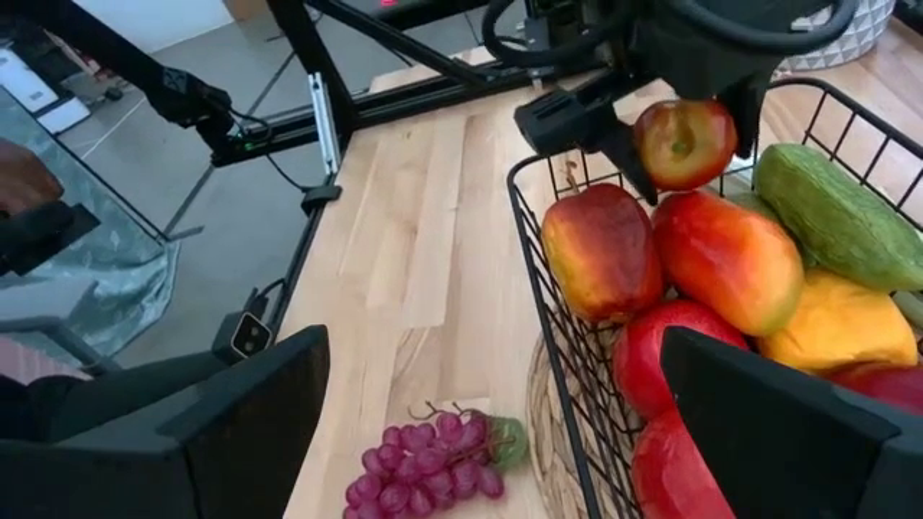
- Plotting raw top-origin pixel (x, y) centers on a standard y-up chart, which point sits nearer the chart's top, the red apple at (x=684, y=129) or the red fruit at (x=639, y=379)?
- The red fruit.
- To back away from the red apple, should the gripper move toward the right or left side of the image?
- Left.
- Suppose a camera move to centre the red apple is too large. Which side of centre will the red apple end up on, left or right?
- Left.
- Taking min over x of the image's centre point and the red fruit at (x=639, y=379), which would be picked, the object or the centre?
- The centre.
